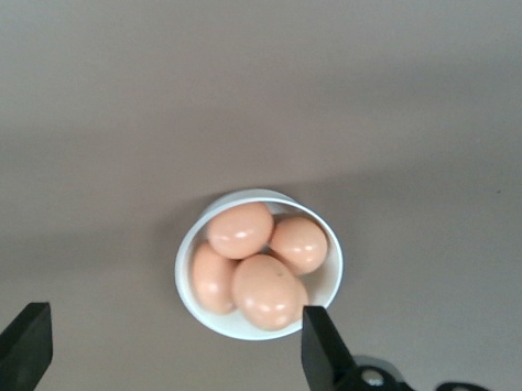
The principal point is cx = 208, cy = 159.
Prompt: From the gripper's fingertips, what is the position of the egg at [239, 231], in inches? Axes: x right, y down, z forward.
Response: (1.3, -0.3, 5.5)

